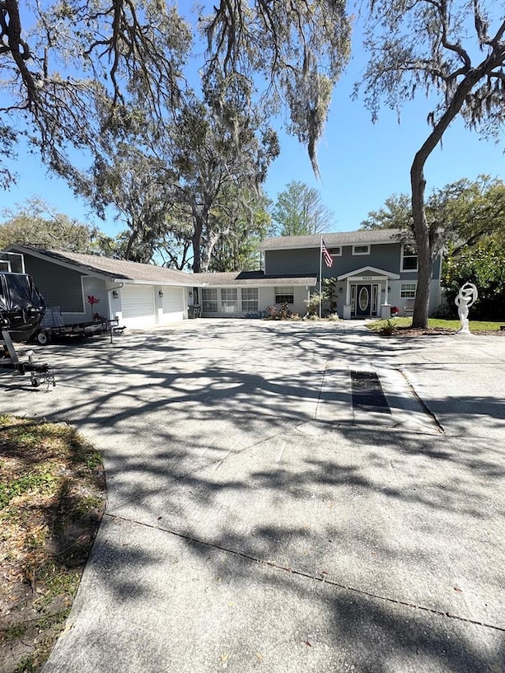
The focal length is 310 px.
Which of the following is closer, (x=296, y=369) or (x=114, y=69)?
(x=296, y=369)

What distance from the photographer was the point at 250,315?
21423 millimetres

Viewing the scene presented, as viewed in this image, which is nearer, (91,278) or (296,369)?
(296,369)

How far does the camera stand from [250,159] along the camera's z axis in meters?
12.8

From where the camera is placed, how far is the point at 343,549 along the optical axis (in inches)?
82.0

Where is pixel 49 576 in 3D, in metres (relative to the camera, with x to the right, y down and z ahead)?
(-1.22, 1.44, 1.92)

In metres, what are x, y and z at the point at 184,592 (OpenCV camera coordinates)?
(-0.39, 1.44, 1.79)

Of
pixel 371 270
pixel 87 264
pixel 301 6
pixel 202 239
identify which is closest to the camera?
pixel 301 6

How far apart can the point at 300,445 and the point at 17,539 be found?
2529mm

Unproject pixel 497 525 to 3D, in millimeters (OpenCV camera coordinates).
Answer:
(1766, 1359, 2253)

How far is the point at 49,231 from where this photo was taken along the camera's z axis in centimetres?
2843

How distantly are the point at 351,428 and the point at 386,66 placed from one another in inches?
511

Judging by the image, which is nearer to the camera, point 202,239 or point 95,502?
point 95,502

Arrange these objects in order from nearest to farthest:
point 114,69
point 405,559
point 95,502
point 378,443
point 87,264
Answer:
point 405,559 < point 95,502 < point 378,443 < point 114,69 < point 87,264

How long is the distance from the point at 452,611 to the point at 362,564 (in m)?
0.48

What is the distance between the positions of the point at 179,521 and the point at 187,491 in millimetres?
366

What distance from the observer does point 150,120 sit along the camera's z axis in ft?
29.7

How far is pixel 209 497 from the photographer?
8.61 ft

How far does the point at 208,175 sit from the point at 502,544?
14165 millimetres

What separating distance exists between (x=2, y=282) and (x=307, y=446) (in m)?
7.61

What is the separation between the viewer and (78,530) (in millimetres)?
2295

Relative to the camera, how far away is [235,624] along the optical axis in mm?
1606

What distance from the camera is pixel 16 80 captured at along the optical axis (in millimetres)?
9365
